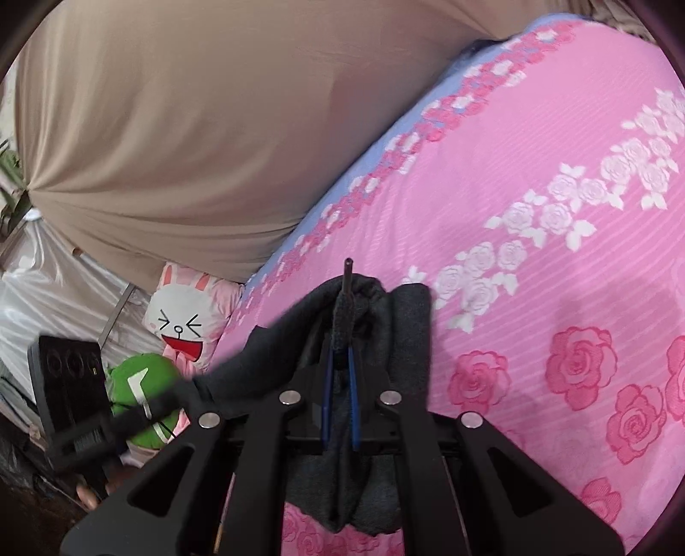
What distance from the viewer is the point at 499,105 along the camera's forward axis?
0.659ft

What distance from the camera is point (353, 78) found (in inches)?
13.31

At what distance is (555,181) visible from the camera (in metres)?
0.13

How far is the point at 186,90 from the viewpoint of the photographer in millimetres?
320

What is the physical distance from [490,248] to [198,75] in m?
0.51

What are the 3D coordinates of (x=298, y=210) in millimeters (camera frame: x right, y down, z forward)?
(-108, -174, 627)

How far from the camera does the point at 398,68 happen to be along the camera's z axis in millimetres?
326

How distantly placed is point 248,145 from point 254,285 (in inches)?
17.75

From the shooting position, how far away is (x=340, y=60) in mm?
308

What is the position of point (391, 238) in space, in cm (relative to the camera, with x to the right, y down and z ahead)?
(5.1, -4.4, 26.3)

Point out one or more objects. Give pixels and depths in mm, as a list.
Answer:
- round green cushion (144,385): 708 mm
- pink bedsheet (535,240): 128 mm
- big tan curtain (206,128): 391 mm

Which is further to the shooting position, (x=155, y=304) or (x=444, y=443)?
(x=155, y=304)

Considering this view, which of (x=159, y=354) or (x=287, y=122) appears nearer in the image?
(x=287, y=122)

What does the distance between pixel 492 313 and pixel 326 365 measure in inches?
3.98

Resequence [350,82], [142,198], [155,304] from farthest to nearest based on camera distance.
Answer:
[155,304], [142,198], [350,82]

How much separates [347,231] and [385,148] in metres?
0.17

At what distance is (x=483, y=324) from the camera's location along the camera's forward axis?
5.39 inches

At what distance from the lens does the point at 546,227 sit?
12.3 cm
